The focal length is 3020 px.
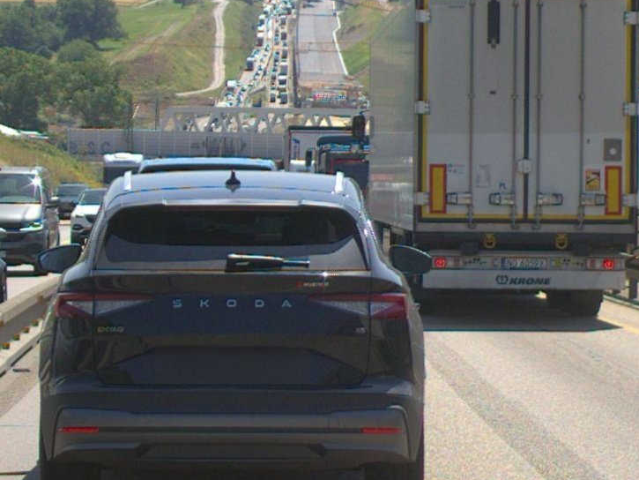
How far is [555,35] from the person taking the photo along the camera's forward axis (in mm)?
34531

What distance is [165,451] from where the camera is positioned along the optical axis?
13210 millimetres

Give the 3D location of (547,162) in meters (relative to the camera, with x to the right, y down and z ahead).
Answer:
(2.61, -0.87, 34.54)

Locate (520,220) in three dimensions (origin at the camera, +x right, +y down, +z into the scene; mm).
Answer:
(2290, -229, 34484)

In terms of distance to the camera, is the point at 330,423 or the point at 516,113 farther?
the point at 516,113

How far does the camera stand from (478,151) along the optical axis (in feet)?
113

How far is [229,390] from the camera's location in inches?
520

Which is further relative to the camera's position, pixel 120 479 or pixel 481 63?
pixel 481 63

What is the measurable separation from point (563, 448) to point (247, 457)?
16.6 ft

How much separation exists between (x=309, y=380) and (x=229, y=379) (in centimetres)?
39

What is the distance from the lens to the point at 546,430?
1952 centimetres

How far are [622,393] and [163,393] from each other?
10.2 m

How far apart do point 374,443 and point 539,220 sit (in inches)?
845

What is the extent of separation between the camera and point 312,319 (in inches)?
517

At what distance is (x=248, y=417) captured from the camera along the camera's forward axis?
43.3 ft

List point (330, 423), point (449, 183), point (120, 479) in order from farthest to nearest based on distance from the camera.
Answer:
point (449, 183), point (120, 479), point (330, 423)

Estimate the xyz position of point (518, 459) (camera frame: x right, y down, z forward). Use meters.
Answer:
(1.13, 1.24, 17.22)

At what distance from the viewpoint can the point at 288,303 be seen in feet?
43.3

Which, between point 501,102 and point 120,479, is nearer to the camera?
point 120,479

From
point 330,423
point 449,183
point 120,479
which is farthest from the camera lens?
point 449,183

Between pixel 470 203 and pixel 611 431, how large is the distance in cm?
1524

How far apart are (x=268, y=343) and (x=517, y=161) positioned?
71.1 ft

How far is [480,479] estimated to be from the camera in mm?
16012
